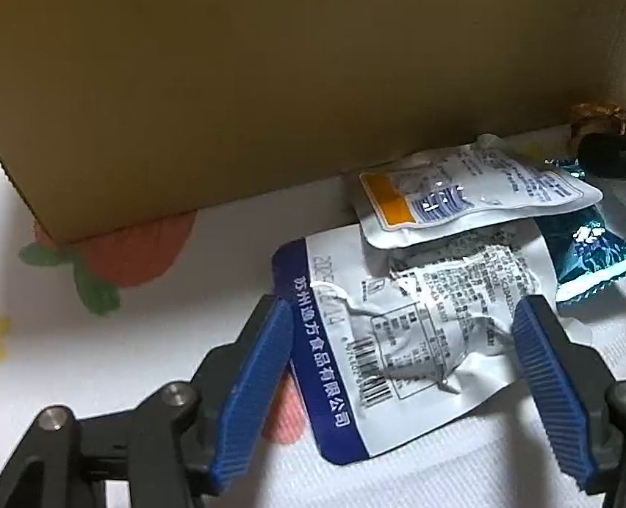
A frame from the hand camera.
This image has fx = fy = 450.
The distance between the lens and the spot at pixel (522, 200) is 131 millimetres.
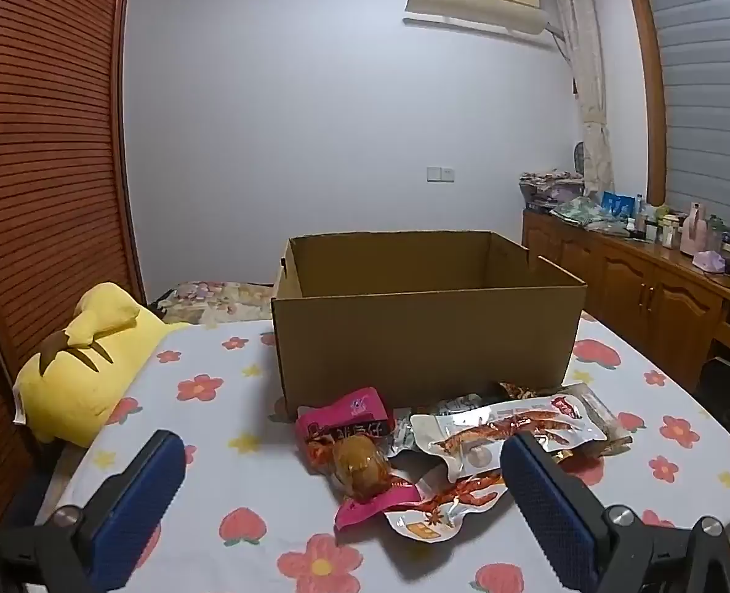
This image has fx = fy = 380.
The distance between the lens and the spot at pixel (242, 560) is 194 millimetres.
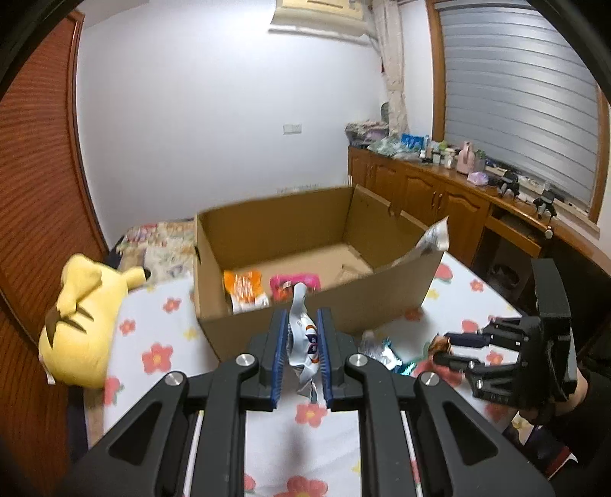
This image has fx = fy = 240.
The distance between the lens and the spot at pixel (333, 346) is 84 millimetres.
